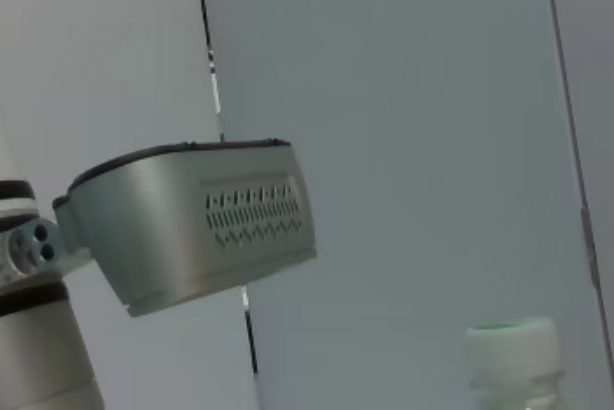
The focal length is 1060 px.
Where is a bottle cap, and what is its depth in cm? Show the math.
Location: (515, 351)
Endpoints: (471, 357), (559, 344)
Span in the image = sqrt((559 - 471)^2 + (357 - 344)^2) = 89 px
Real span: about 3.1 cm
Depth = focal length * real span / span in the image = 1060 * 3.1 / 89 = 36.9 cm
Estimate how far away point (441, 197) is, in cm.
73.7
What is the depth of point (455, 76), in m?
0.715
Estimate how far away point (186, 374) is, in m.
0.911
